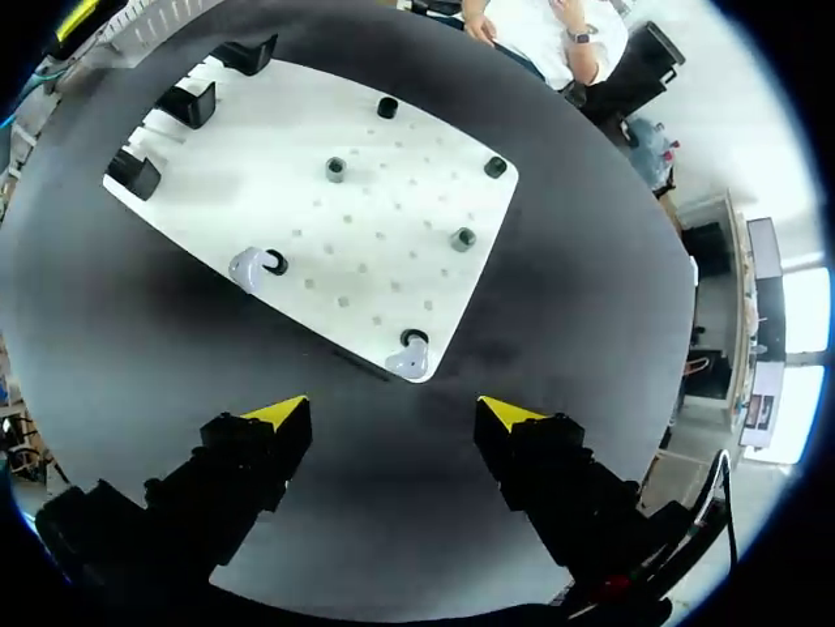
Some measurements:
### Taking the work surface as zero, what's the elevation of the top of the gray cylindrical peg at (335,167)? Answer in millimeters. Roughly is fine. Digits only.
17

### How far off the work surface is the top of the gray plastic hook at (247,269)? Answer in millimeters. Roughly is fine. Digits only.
39

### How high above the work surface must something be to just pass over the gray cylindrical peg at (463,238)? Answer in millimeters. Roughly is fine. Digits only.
18

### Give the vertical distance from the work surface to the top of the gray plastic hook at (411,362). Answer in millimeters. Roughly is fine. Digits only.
40

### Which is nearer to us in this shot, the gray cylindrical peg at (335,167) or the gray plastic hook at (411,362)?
gray plastic hook

